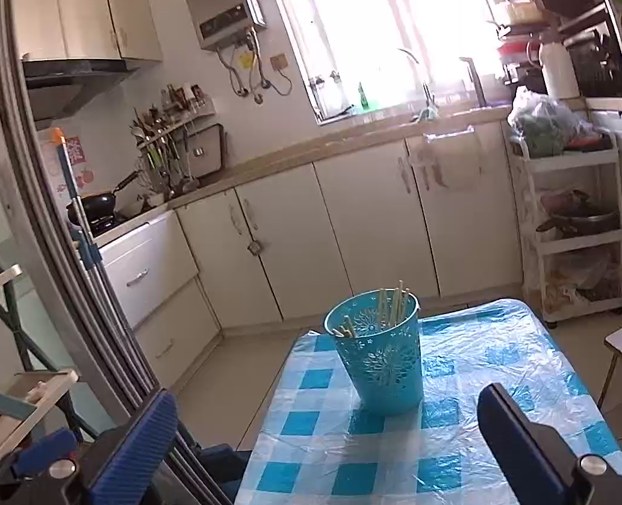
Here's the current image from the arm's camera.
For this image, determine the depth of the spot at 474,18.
approximately 1.58 metres
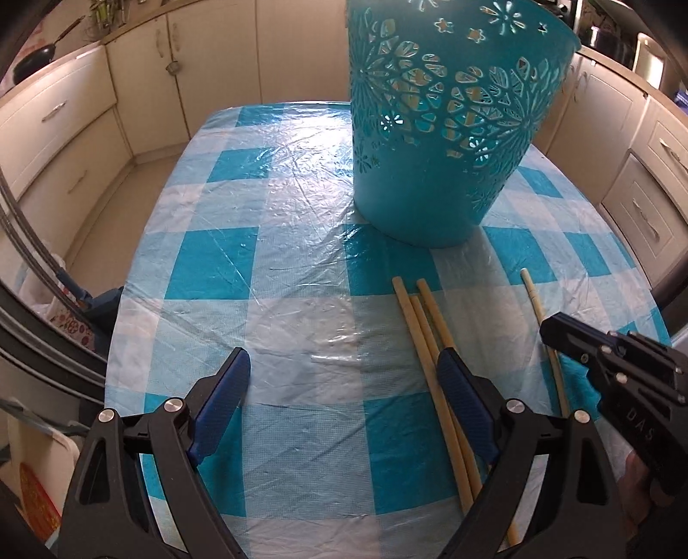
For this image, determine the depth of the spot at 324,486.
approximately 0.09 metres
